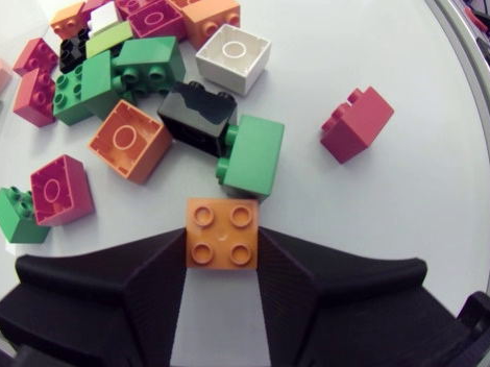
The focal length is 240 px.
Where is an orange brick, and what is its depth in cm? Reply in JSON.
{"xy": [222, 231], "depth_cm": 9.9}
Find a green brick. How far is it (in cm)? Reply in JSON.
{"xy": [251, 154], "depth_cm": 9.4}
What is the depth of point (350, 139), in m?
0.100
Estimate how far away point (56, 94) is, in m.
0.121
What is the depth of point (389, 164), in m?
0.121
